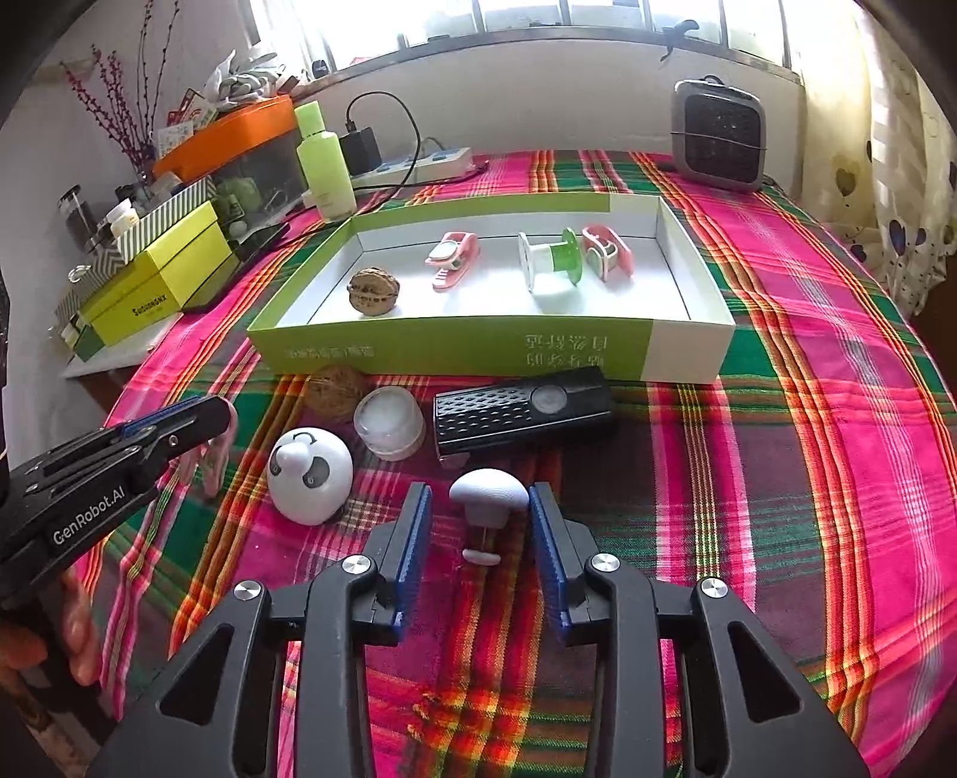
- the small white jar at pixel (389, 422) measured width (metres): 0.03
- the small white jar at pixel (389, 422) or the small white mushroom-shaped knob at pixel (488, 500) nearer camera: small white mushroom-shaped knob
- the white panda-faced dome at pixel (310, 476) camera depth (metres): 0.13
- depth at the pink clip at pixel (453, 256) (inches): 8
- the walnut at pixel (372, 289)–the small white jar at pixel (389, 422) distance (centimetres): 10
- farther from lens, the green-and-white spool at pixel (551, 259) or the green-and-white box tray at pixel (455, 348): green-and-white spool
